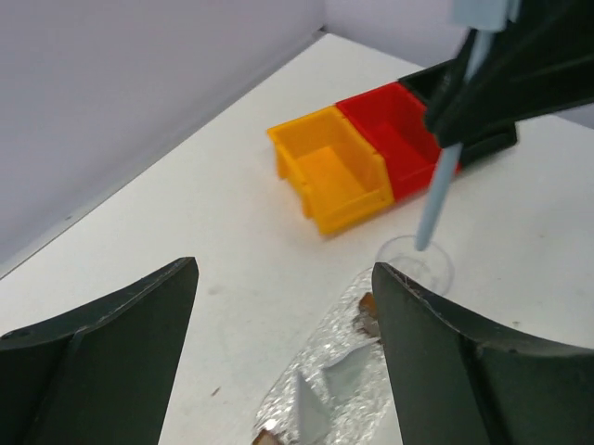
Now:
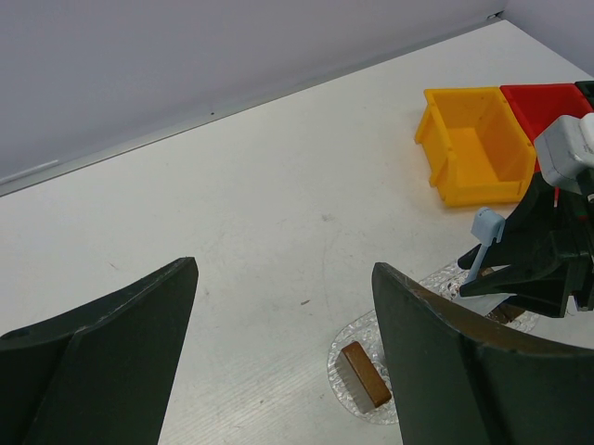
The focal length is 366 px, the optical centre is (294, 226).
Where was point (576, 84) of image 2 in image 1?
[399, 81]
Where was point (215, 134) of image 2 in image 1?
[74, 242]
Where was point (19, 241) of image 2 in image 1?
out of view
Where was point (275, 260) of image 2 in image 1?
hidden
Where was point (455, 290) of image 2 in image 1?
[357, 317]
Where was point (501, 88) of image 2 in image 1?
[336, 105]
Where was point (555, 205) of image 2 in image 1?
moved
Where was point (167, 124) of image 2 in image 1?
[17, 249]
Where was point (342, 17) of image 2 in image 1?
[168, 80]
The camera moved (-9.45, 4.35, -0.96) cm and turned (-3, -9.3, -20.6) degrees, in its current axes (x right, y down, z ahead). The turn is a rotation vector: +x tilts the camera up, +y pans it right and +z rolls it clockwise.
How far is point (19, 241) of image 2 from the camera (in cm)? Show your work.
Match in image 1: out of view, so can't triangulate
Depth ≈ 49.4 cm
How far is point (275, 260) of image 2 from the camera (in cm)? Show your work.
Match in image 1: hidden, so can't triangulate
Depth ≈ 48.5 cm
